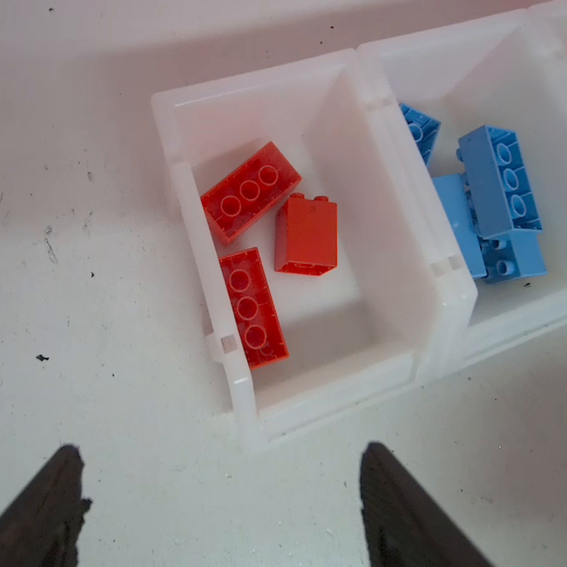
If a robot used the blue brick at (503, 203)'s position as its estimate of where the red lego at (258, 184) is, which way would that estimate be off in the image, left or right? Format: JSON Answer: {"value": "right"}
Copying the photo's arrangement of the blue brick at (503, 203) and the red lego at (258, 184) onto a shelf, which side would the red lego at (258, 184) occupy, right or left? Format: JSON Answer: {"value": "left"}
